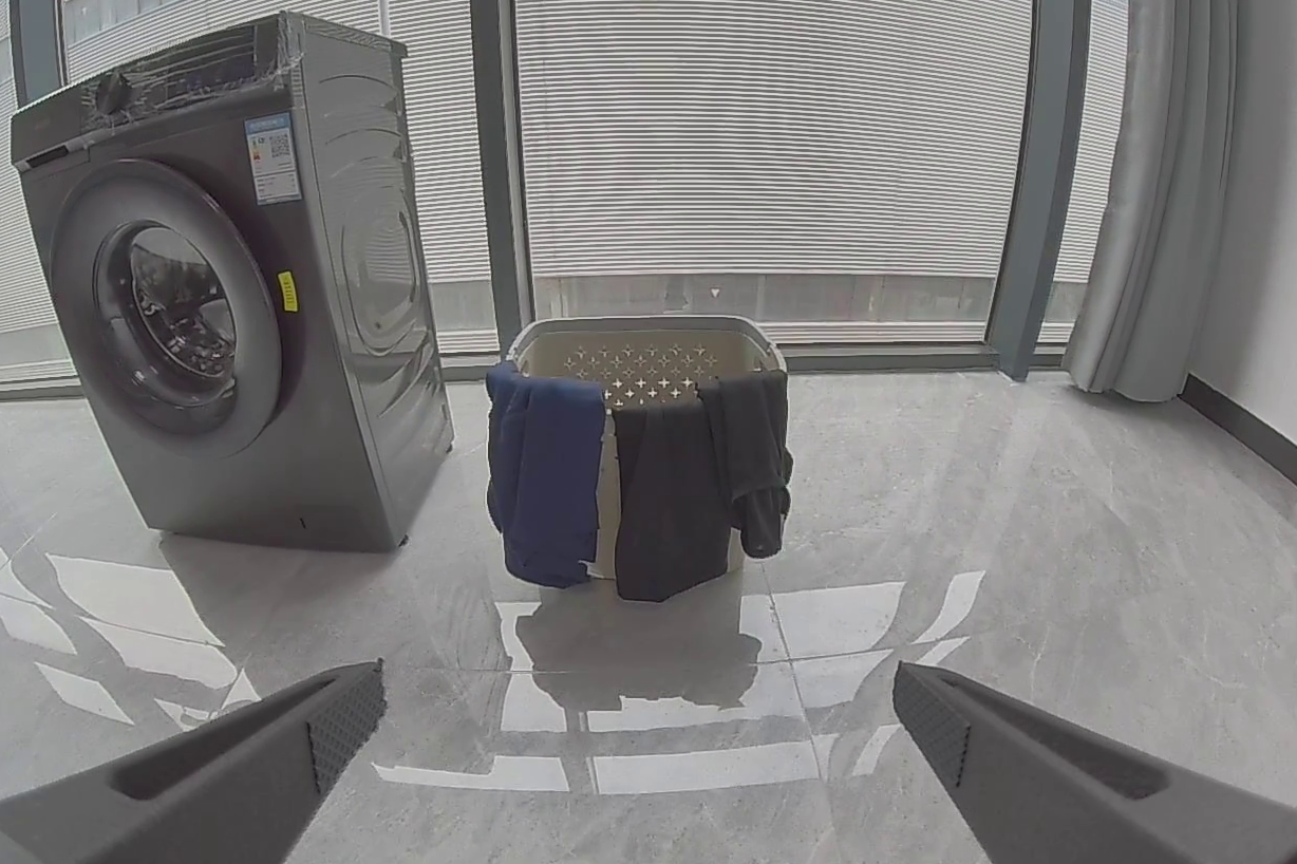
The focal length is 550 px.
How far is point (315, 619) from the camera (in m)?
0.754
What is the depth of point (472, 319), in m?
1.505
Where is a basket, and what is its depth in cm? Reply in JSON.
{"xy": [640, 357], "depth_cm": 92.0}
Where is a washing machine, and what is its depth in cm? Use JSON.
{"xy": [218, 193], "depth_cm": 59.6}
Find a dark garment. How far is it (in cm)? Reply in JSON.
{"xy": [746, 408], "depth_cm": 66.1}
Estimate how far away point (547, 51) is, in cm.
120.5
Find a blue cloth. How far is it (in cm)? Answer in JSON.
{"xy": [542, 419], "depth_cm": 66.0}
